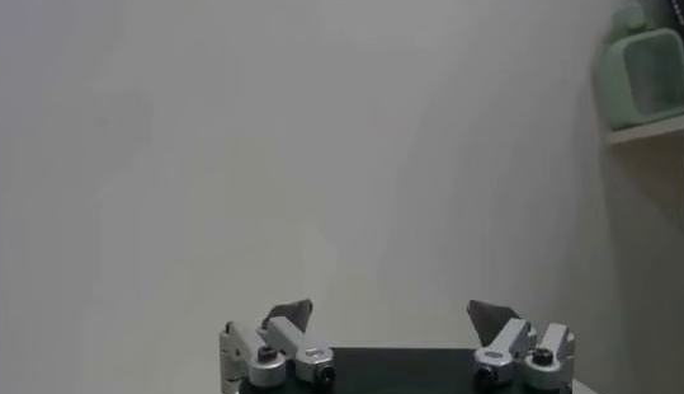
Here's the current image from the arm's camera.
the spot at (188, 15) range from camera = 58.4 cm
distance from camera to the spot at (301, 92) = 59.6 cm
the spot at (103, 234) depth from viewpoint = 56.3 cm
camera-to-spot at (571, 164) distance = 64.1 cm
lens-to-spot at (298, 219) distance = 58.6 cm
